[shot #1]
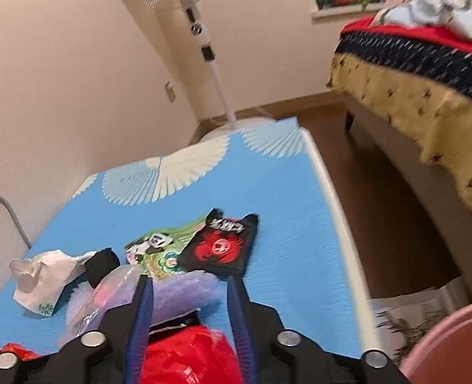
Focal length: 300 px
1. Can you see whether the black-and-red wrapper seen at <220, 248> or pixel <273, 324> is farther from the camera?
The black-and-red wrapper seen at <220, 248>.
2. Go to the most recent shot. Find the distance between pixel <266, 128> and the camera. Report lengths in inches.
20.4 inches.
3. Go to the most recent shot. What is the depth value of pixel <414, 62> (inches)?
17.1 inches.
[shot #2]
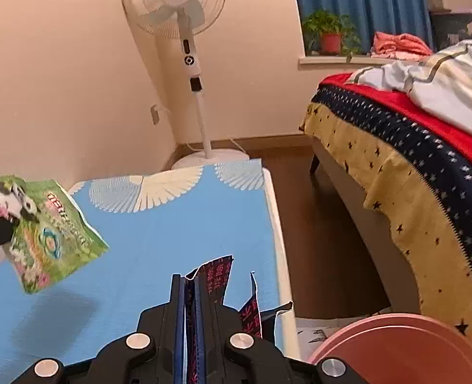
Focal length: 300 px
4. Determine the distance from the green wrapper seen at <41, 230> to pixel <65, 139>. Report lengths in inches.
21.5 inches.
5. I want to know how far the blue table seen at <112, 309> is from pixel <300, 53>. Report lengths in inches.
59.9 inches.
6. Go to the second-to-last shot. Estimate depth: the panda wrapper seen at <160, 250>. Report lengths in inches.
11.8 inches.
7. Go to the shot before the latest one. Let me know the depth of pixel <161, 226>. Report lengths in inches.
14.7 inches.
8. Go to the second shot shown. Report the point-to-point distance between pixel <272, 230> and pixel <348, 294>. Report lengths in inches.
18.1 inches.
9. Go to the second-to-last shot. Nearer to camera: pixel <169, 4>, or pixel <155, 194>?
Pixel <155, 194>.
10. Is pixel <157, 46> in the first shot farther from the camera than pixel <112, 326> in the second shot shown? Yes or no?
Yes.
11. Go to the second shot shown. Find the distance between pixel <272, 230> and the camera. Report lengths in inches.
16.1 inches.
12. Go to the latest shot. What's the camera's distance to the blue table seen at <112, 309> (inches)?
12.1 inches.
